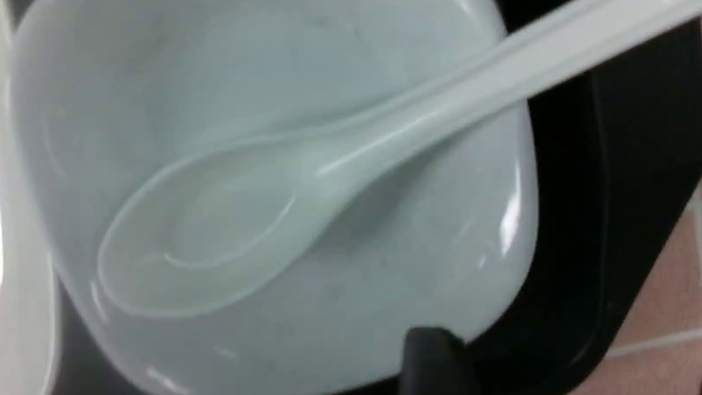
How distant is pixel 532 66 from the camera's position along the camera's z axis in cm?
19.4

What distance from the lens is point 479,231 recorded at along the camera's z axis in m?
0.214

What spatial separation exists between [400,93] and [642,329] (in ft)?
0.311

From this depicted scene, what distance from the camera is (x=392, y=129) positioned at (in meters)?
0.208

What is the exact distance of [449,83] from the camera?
7.92 inches

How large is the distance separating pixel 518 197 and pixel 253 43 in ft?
0.262

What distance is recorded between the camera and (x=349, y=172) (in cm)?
21.3

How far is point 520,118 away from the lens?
0.202m

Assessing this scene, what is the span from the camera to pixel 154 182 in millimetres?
217

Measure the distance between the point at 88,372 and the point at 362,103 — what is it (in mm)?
119

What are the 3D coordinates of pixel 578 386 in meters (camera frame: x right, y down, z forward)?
(0.063, 0.053, 0.230)

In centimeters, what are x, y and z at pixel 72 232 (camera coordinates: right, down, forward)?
(-7.8, 1.0, 21.8)

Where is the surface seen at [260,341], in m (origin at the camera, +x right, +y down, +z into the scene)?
(-0.026, 0.041, 0.228)

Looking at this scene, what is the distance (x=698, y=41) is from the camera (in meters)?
0.198

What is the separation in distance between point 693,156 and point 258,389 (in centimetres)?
13.2

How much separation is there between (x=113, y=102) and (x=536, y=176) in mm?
114

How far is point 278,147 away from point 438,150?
0.043 meters

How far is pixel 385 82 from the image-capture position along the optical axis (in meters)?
0.208
